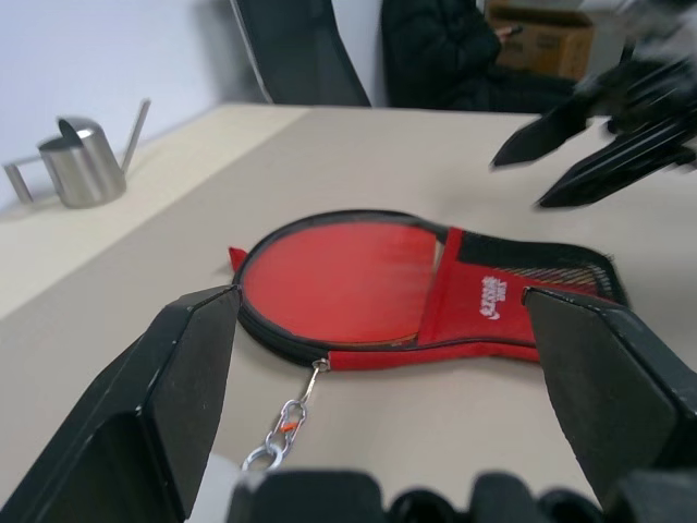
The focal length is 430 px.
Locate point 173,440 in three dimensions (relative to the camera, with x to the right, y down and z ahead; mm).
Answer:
(-26, 27, 65)

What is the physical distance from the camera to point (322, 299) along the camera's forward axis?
314 mm

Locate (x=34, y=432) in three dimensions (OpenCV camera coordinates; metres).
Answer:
(-0.185, 0.099, 0.252)

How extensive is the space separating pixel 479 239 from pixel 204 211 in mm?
297

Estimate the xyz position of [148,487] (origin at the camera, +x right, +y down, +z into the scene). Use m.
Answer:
(-0.029, 0.033, 0.062)

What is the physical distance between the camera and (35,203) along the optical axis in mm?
520

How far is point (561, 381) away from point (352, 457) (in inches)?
6.22

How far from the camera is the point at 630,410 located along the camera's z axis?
0.066 metres

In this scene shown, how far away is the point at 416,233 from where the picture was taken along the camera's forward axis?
1.227 ft

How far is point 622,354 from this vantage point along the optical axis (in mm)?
69

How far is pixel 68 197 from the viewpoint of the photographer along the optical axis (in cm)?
50.8

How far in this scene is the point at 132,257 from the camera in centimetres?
40.9

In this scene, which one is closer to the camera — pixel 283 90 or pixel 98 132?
pixel 98 132

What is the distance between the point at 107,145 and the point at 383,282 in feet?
1.308

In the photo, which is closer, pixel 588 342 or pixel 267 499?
pixel 267 499

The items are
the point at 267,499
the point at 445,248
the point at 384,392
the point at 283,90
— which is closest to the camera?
the point at 267,499

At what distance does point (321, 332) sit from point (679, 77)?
0.248m

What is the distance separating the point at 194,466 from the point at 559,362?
0.074 meters

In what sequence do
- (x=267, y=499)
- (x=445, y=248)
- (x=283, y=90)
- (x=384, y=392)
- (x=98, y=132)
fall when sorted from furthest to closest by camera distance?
(x=283, y=90)
(x=98, y=132)
(x=445, y=248)
(x=384, y=392)
(x=267, y=499)

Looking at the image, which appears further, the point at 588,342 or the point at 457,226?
the point at 457,226

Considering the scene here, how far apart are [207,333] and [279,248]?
293 mm

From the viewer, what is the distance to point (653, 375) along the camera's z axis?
0.063 m

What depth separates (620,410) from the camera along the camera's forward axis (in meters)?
0.069
